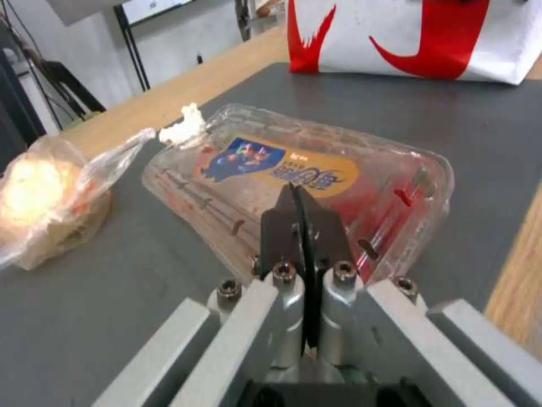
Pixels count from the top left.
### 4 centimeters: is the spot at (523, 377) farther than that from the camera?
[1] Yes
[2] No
[1] Yes

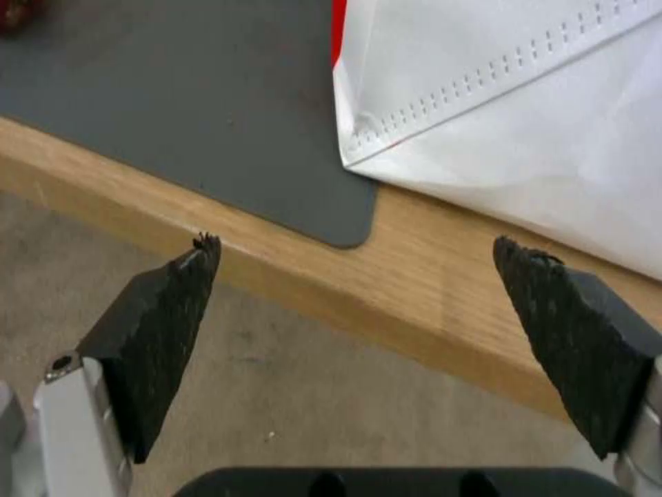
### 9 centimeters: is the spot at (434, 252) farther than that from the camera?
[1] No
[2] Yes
[2] Yes

